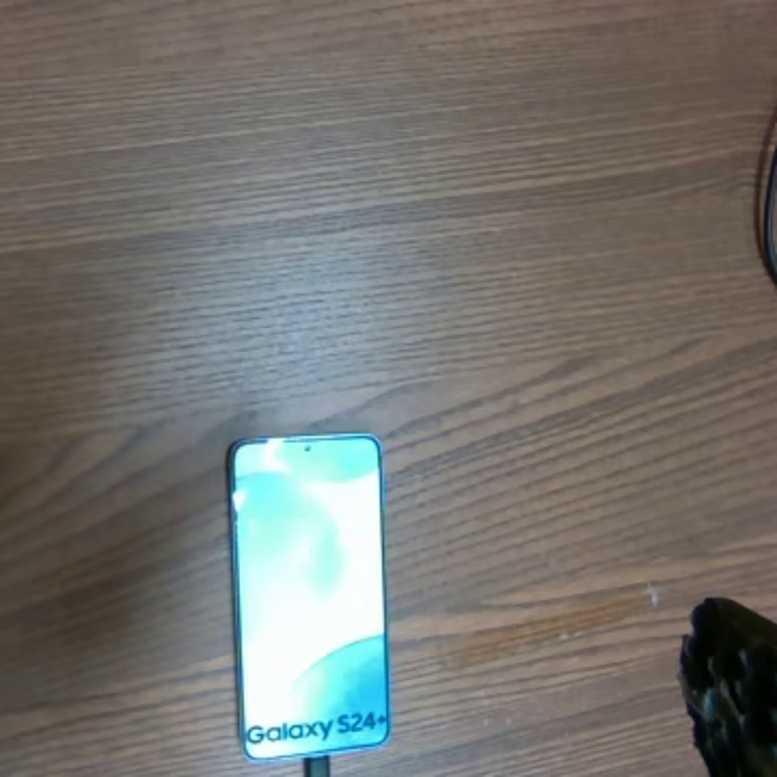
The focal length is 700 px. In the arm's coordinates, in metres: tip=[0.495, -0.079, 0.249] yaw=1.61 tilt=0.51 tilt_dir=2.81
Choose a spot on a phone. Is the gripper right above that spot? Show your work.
Phone: at (305, 482)
Going straight down, the gripper lands at: (202, 468)
Offset right in the picture: about 0.050 m
Offset up in the picture: about -0.007 m
Picture right, in the arm's axes = (cos(yaw), sin(yaw)) = (cos(1.61), sin(1.61)) = (-0.039, 0.999)
Picture up, in the arm's axes = (-sin(yaw), cos(yaw)) = (-0.999, -0.039)
Move = offset right * picture right + offset up * picture up = 0.050 * (-0.039, 0.999) + (-0.007) * (-0.999, -0.039) = (0.005, 0.050) m
New position = tip + move = (0.495, -0.079) + (0.005, 0.050) = (0.500, -0.029) m
Distance to move = sqrt(0.005^2 + 0.050^2) = 0.050 m
Lined up (within 0.02 m)? 0.050 >= 0.02, so no
